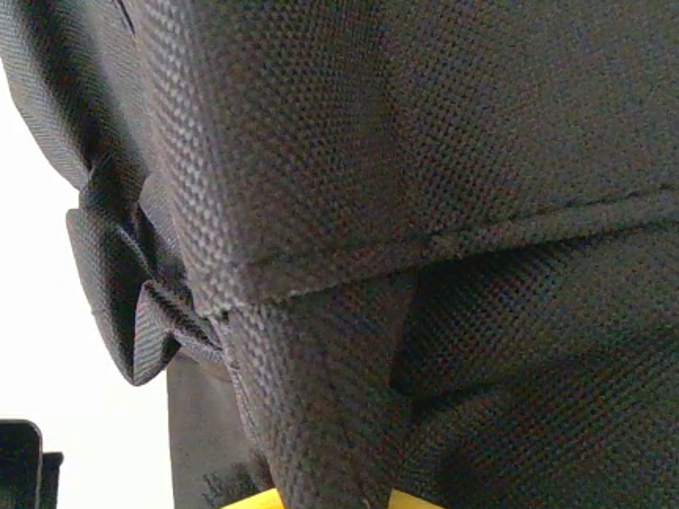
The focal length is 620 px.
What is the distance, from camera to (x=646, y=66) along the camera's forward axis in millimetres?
74

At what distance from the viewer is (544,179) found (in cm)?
7.4

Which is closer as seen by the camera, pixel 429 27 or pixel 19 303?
pixel 429 27

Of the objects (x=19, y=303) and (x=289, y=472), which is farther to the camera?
(x=19, y=303)

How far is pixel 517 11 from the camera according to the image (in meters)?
0.073

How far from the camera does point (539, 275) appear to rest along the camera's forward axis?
77mm

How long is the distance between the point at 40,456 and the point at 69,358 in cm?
46.8

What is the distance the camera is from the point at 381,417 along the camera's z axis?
0.211 ft

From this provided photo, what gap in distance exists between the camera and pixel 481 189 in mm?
74

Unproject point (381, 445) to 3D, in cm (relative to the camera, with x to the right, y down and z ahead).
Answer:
(0.4, 2.0, 6.4)

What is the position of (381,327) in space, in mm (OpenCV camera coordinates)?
(4, 8, 66)

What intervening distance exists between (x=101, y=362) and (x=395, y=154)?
0.606 meters

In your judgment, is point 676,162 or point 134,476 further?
point 134,476

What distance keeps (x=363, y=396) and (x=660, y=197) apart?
0.044 meters

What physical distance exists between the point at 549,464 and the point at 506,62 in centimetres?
5.2

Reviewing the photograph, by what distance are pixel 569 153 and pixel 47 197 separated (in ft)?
2.001

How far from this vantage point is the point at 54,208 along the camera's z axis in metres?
0.599

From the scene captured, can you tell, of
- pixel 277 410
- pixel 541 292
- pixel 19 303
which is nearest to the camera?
pixel 277 410

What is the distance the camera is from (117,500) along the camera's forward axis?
0.612m

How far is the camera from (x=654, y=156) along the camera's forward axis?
0.243ft

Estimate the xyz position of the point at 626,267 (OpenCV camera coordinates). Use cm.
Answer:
(3.6, 0.2, 7.7)

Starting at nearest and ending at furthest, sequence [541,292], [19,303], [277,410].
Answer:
[277,410], [541,292], [19,303]

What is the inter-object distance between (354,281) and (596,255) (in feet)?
0.113
